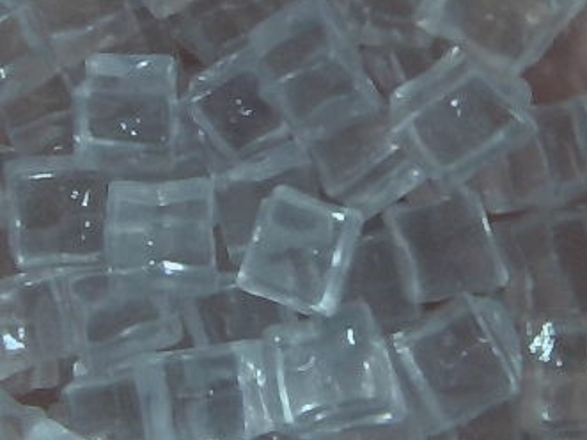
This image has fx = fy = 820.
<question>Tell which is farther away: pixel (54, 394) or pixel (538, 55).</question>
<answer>That's pixel (54, 394).</answer>
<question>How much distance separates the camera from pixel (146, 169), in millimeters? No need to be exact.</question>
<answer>186 mm from the camera.</answer>
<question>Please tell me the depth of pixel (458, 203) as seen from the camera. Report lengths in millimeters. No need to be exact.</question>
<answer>It's roughly 178 mm from the lens.</answer>
